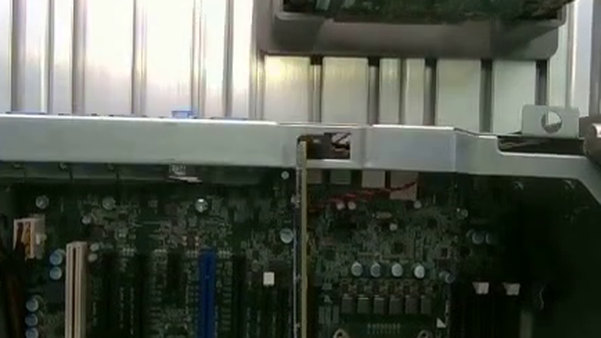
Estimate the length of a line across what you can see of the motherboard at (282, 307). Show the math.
Actual size ≈ 27.3 cm
Edges: (26, 326), (449, 296)
Size in pixels = √((449 − 26)² + (326 − 296)²) = 424 px
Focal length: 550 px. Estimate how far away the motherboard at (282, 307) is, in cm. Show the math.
Distance = focal length × actual size ÷ size in pixels = 550 × 27.3 ÷ 424 = 35.4 cm
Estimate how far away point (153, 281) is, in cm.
34.9
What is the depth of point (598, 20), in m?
0.381
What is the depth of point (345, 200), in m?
0.350
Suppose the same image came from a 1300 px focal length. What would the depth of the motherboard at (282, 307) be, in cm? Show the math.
Distance = focal length × actual size ÷ size in pixels = 1300 × 27.3 ÷ 424 = 83.7 cm
